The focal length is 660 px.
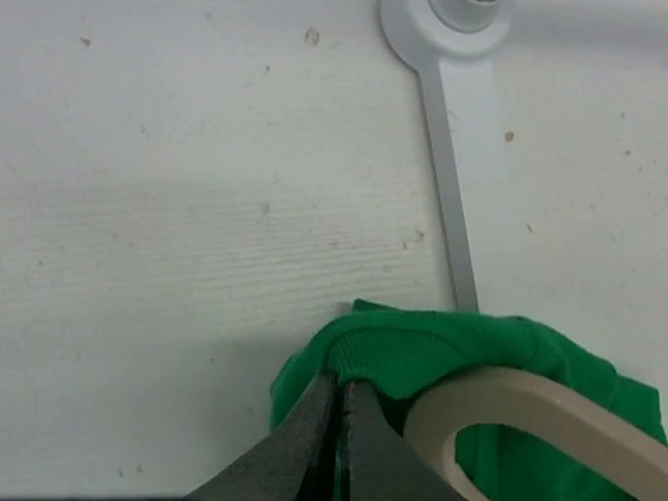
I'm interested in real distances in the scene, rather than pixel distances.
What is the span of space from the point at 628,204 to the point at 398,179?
0.130m

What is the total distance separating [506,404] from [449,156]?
0.154 meters

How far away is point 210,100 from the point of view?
0.989 ft

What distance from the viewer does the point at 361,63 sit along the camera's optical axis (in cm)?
31.9

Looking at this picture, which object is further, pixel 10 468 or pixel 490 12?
pixel 490 12

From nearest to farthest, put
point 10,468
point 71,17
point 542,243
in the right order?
point 10,468 < point 71,17 < point 542,243

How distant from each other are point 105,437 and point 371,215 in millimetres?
154

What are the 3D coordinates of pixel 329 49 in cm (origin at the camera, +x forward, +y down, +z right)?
(31.6, -9.3, -0.2)

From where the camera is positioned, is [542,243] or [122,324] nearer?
[122,324]

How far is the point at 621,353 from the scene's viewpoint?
0.338 metres

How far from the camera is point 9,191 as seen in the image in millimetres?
279

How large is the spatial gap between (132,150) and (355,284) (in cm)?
11.4

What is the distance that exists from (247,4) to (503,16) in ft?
0.383

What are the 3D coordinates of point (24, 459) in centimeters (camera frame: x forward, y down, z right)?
(27.0, 8.6, -12.7)

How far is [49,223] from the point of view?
28.2cm

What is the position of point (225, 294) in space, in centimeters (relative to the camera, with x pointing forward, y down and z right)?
(29.5, 2.0, -4.8)

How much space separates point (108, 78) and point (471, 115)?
16.1cm

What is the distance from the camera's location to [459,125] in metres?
0.305

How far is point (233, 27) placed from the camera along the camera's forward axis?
12.08 inches

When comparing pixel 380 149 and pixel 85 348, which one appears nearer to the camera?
pixel 85 348

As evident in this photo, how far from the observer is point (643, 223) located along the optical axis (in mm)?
348

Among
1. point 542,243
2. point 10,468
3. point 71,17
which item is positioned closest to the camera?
point 10,468

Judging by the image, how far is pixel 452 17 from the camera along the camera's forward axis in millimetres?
295
